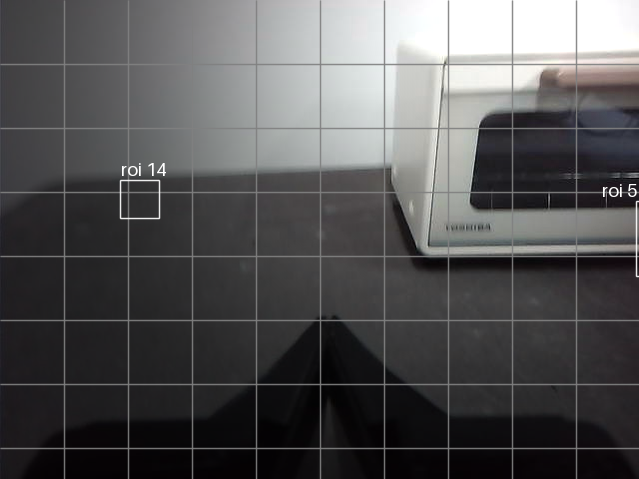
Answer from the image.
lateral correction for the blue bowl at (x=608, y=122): Right.
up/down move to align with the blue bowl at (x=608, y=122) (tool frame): 3.2 cm up.
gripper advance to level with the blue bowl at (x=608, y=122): 27.0 cm.
